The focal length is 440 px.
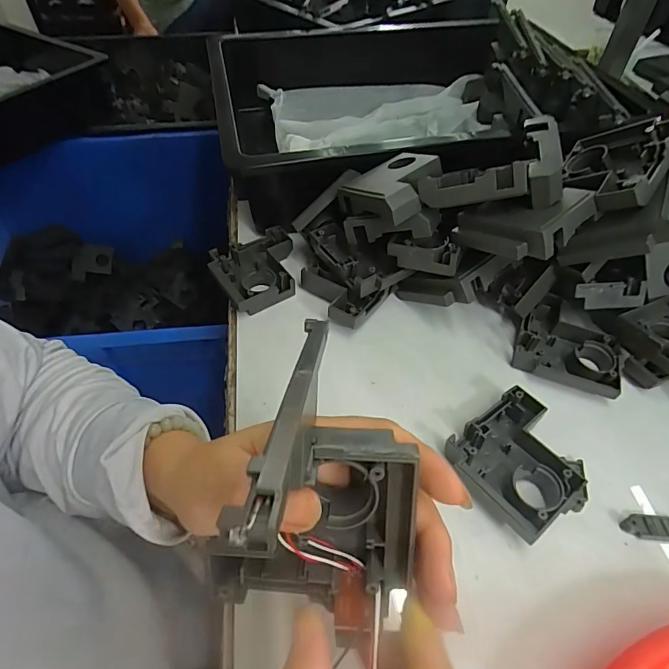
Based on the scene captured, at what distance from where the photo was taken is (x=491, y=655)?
0.24 m

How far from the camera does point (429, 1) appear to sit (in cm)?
68.7

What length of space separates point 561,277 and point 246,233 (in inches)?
12.61

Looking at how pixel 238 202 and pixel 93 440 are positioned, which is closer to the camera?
pixel 93 440

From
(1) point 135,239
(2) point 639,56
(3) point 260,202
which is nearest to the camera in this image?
(3) point 260,202

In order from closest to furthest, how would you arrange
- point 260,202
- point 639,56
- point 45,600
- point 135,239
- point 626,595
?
point 45,600 → point 626,595 → point 260,202 → point 639,56 → point 135,239

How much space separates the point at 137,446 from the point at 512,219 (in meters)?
0.28

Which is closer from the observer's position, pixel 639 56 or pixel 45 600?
pixel 45 600

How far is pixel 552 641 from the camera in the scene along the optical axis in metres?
0.24

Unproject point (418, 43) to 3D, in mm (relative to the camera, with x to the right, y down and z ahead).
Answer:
(121, -418, 634)

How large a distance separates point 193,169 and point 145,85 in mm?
383

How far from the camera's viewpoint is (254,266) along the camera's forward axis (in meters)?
0.43

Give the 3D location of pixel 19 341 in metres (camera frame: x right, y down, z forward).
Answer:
(-0.207, 0.005, 0.290)

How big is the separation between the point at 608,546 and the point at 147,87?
1.19 m

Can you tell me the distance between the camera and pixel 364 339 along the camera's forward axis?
1.240 ft

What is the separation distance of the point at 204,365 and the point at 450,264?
0.33 meters

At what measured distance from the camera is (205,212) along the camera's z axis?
892 mm

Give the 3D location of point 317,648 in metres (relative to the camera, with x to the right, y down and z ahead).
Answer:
(-0.006, 0.108, 0.151)

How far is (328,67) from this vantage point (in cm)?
61.2

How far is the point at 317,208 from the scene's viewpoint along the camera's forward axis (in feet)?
1.31

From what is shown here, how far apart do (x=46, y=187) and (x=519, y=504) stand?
3.230ft

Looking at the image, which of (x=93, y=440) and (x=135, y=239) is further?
(x=135, y=239)

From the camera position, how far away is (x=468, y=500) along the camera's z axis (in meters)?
0.16
